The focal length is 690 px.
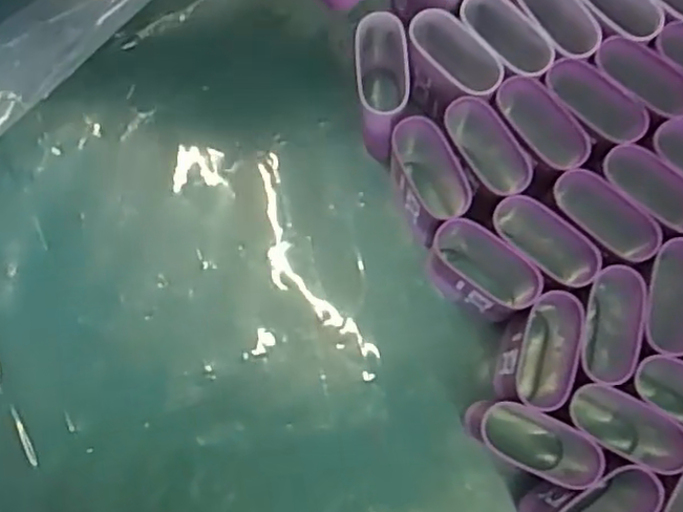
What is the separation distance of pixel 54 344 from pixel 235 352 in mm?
66

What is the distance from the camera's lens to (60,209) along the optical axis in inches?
10.18

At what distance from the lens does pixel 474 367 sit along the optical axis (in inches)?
9.53

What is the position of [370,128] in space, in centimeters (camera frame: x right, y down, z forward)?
(1.0, -4.3, 23.5)

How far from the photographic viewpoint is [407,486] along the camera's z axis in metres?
0.24

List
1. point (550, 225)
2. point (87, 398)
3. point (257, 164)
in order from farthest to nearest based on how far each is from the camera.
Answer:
point (257, 164) > point (87, 398) > point (550, 225)

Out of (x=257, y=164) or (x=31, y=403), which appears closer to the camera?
(x=31, y=403)

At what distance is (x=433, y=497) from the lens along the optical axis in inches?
9.39

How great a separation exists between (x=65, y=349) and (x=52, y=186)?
0.202 feet

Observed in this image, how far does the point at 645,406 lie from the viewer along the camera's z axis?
0.633 ft

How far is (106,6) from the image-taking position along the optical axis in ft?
0.84

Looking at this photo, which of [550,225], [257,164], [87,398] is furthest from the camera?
[257,164]

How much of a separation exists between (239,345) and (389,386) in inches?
2.19

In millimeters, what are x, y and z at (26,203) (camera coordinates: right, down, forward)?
(-117, -20, 258)

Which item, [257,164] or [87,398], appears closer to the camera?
[87,398]

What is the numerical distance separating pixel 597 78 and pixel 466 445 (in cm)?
12.8

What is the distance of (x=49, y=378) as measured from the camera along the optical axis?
0.806ft

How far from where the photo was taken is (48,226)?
0.26m

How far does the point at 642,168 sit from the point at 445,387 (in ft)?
0.32

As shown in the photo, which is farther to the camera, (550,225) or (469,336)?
(469,336)

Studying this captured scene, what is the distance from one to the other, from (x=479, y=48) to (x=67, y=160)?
157 mm

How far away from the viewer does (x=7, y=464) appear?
237 millimetres

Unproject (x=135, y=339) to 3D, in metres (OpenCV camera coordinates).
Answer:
(-0.073, 0.030, 0.246)
